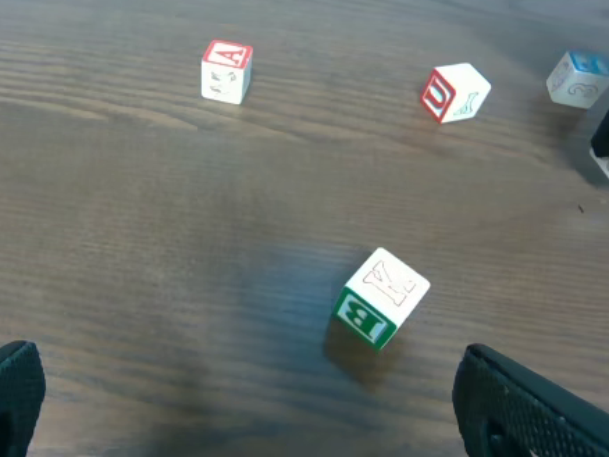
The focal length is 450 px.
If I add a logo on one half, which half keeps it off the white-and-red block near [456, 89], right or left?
Left
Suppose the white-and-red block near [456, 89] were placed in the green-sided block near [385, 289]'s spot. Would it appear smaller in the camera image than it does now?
No
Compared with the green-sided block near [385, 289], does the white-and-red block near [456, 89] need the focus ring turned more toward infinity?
Yes
